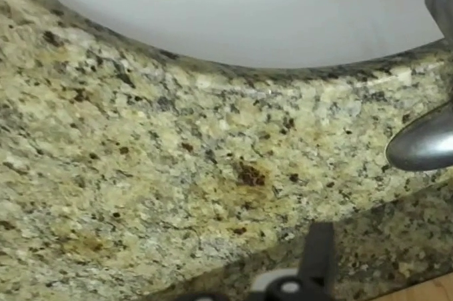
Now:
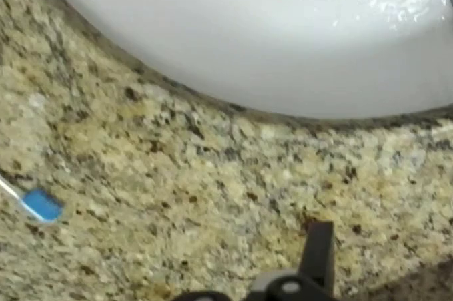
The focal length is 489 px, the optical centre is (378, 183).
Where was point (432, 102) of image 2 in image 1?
[366, 53]
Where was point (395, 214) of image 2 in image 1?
[331, 163]
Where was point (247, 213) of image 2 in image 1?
[182, 163]
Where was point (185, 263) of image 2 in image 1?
[116, 215]
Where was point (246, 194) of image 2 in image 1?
[181, 144]
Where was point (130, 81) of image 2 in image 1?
[49, 24]
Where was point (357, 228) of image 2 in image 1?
[294, 177]
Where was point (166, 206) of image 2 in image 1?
[94, 157]
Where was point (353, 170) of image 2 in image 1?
[290, 120]
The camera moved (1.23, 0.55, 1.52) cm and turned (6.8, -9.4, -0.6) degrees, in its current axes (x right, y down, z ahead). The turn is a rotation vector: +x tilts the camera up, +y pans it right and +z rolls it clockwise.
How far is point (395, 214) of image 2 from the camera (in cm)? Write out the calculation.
Same point in image 1: (331, 163)
Lens distortion: small
Without the rotation = (331, 163) rotated by (-6.8, 9.4, 0.6) degrees = (411, 221)
Parallax in x = 411 - 395 = 16 px
Pixels from centre = 411 - 378 = 33 px
Depth = (focal length · move right - pixels from centre · move ahead) / parallax = (489 · 1.23 - 33 · 1.52) / 16 = (601.47 - 50.16) / 16 = 551.31 / 16 = 34.5 cm
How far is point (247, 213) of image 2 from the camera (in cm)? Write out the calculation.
Same point in image 1: (182, 163)
Lens distortion: small
Without the rotation = (182, 163) rotated by (-6.8, 9.4, 0.6) degrees = (270, 219)
Parallax in x = 270 - 247 = 23 px
Pixels from centre = 270 - 378 = -108 px
Depth = (focal length · move right - pixels from centre · move ahead) / parallax = (489 · 1.23 - (-108) · 1.52) / 23 = (601.47 - (-164.16)) / 23 = 765.63 / 23 = 33.3 cm
